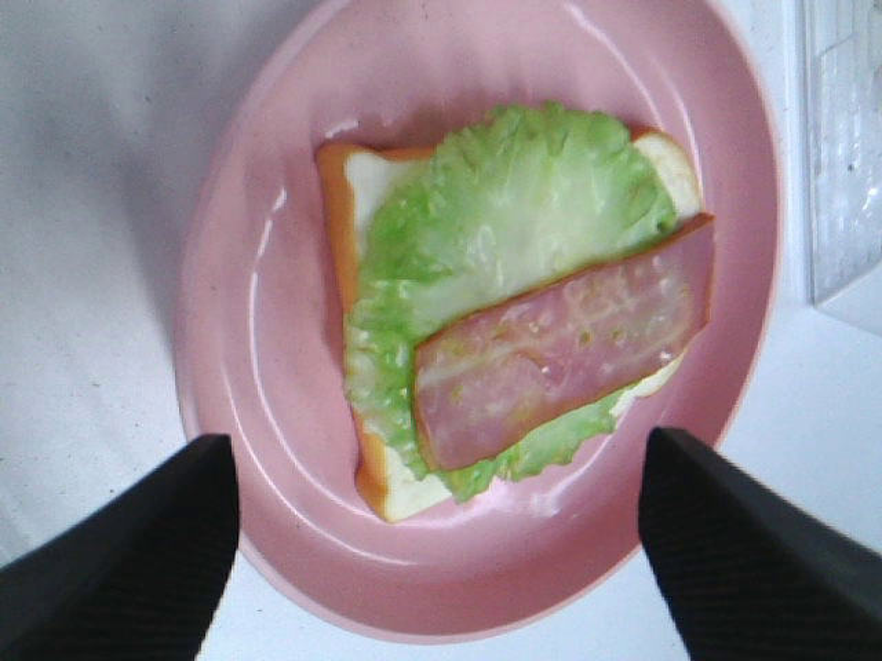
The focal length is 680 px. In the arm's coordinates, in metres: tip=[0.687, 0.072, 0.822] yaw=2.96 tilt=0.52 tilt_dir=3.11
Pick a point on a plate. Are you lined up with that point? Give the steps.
Plate: pixel (261, 346)
Going straight down, the gripper lands at: (282, 335)
Offset right in the image ≈ -0.006 m
Offset up in the image ≈ -0.002 m
Image right, in the arm's axes = (cos(yaw), sin(yaw)) = (cos(2.96), sin(2.96)) = (-0.984, 0.181)
Image up, in the arm's axes = (-sin(yaw), cos(yaw)) = (-0.181, -0.984)
Move = offset right × image right + offset up × image up = -0.006 × (-0.984, 0.181) + (-0.002) × (-0.181, -0.984) = (0.006, 0.001) m
Target = tip + move = (0.687, 0.072) + (0.006, 0.001) = (0.693, 0.073) m
Length of the move = √(0.006² + 0.001²) = 0.006 m
Lined up (within 0.02 m)? 0.006 < 0.02, so yes
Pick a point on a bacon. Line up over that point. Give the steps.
Bacon: pixel (557, 346)
Going straight down, the gripper lands at: (282, 335)
Offset right in the image ≈ 0.074 m
Offset up in the image ≈ -0.006 m
Image right, in the arm's axes = (cos(yaw), sin(yaw)) = (cos(2.96), sin(2.96)) = (-0.984, 0.181)
Image up, in the arm's axes = (-sin(yaw), cos(yaw)) = (-0.181, -0.984)
Move = offset right × image right + offset up × image up = 0.074 × (-0.984, 0.181) + (-0.006) × (-0.181, -0.984) = (-0.072, 0.019) m
Target = tip + move = (0.687, 0.072) + (-0.072, 0.019) = (0.615, 0.091) m
Length of the move = √((-0.072)² + 0.019²) = 0.074 m
Lined up before the move (within 0.02 m)? 0.074 ≥ 0.02, so no
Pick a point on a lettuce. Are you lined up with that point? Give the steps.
Lettuce: pixel (509, 207)
Going straight down, the gripper lands at: (282, 335)
Offset right in the image ≈ 0.057 m
Offset up in the image ≈ 0.037 m
Image right, in the arm's axes = (cos(yaw), sin(yaw)) = (cos(2.96), sin(2.96)) = (-0.984, 0.181)
Image up, in the arm's axes = (-sin(yaw), cos(yaw)) = (-0.181, -0.984)
Move = offset right × image right + offset up × image up = 0.057 × (-0.984, 0.181) + 0.037 × (-0.181, -0.984) = (-0.063, -0.026) m
Target = tip + move = (0.687, 0.072) + (-0.063, -0.026) = (0.624, 0.046) m
Length of the move = √((-0.063)² + (-0.026)²) = 0.068 m
Lined up (within 0.02 m)? 0.068 ≥ 0.02, so no
